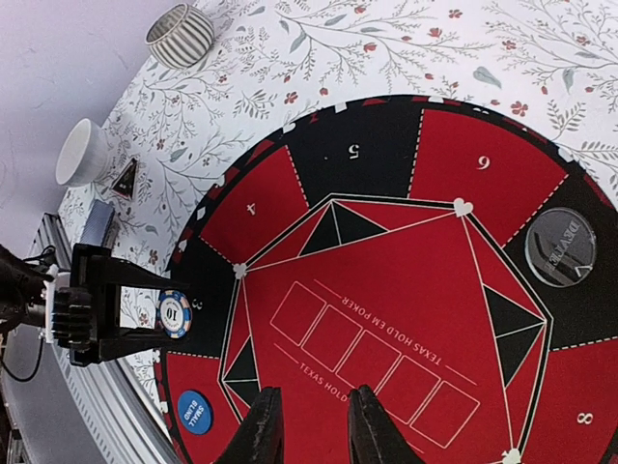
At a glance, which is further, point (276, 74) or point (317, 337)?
point (276, 74)

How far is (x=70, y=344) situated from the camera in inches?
5.75

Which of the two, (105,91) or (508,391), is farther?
(105,91)

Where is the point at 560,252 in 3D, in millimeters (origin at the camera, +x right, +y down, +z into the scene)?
(186, 17, 196)

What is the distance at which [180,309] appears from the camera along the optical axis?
24.5 cm

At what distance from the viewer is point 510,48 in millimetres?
253

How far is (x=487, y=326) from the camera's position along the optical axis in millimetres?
213

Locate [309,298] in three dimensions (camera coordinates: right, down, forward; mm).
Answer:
(-1, 58, 276)

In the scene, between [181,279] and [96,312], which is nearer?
[96,312]

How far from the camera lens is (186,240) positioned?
1.150 ft

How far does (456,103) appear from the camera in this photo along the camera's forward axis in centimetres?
26.3

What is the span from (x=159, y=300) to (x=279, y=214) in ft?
0.442

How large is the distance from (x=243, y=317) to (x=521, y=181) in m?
0.272

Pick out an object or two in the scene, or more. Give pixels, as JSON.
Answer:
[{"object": "clear dealer disc", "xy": [559, 247]}]

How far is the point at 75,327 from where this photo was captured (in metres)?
0.149

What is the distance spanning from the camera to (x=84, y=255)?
22.1 cm

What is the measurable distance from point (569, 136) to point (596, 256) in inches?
4.13

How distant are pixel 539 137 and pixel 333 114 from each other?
0.195m
